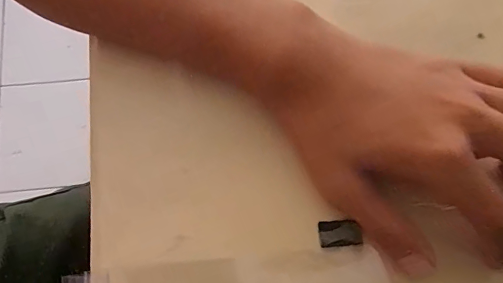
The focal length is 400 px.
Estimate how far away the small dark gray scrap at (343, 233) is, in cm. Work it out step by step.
Edge pixels: (318, 235), (362, 231)
True span ≈ 2.4 cm
Apparent span = √((362 − 318)² + (235 − 231)²) = 44 px
Distance = focal length × true span / apparent span = 400 × 2.4 / 44 = 21.8 cm
